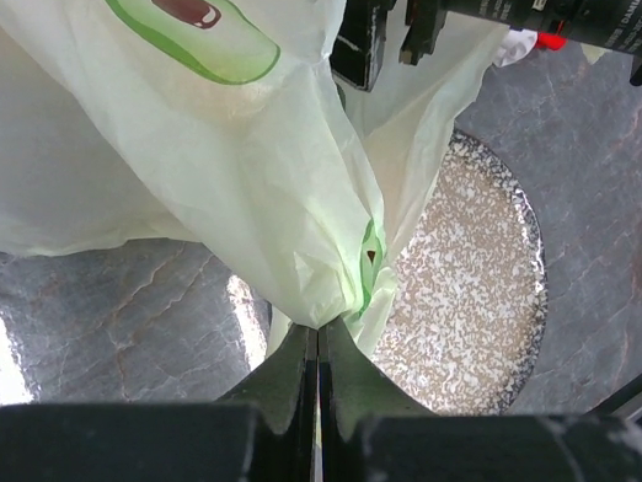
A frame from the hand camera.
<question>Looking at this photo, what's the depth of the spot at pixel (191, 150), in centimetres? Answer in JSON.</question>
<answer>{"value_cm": 14.7}</answer>
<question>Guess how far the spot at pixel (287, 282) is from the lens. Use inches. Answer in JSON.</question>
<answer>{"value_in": 5.3}</answer>
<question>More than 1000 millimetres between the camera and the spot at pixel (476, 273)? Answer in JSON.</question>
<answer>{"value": false}</answer>
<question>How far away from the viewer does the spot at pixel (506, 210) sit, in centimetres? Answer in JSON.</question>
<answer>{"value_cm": 45.4}</answer>
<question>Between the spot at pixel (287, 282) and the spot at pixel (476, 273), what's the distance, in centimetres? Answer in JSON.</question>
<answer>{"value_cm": 33.8}</answer>
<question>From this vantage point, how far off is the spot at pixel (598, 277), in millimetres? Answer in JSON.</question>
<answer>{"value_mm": 537}</answer>
